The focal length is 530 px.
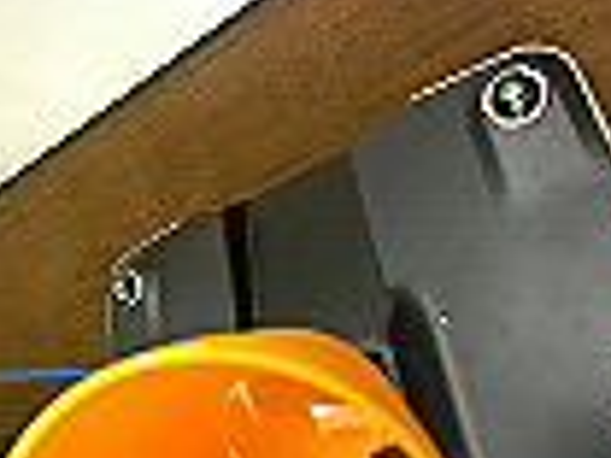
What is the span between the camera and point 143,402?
0.132m

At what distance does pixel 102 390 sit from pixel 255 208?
0.594 meters

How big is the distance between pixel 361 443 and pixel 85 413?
76 mm

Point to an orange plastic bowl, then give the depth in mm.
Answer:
(232, 431), 156 mm

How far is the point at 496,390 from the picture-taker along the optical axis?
16.64 inches

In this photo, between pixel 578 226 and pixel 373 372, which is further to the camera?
pixel 578 226

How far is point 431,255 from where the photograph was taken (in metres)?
0.484

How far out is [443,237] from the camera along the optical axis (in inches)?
18.97

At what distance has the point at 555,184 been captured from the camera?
1.432ft

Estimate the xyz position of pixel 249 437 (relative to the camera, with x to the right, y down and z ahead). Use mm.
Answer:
(-16, 62, 158)

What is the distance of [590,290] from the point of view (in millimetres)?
402

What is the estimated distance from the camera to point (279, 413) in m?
0.157

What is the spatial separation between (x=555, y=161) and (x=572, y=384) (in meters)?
0.183

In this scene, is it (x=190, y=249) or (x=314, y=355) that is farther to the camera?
(x=190, y=249)

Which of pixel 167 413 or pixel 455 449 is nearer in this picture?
pixel 167 413

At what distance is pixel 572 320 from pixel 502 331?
5.5cm

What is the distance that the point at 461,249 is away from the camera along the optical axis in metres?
0.469

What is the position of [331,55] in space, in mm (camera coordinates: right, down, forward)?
(42, -270, 829)
